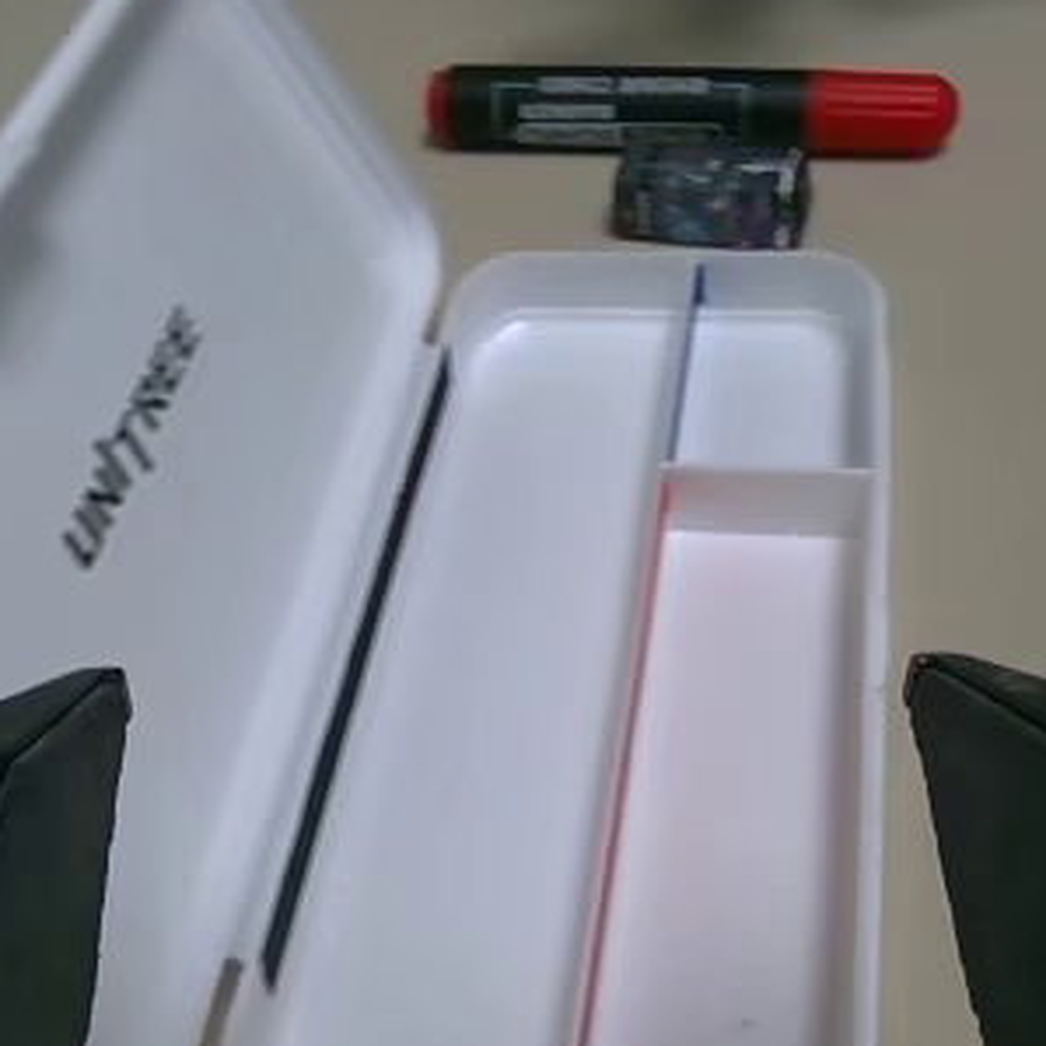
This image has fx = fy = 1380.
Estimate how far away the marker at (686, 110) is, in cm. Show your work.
Actual size ≈ 12.7 cm
Endpoints: (428, 106), (956, 115)
Size in the image = √((956 - 428)² + (115 - 106)²) = 528 px
Distance from the camera = focal length × actual size / size in the image = 1380 × 12.7 / 528 = 33.2 cm
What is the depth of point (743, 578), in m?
0.244
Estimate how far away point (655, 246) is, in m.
0.316
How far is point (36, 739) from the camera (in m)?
0.105
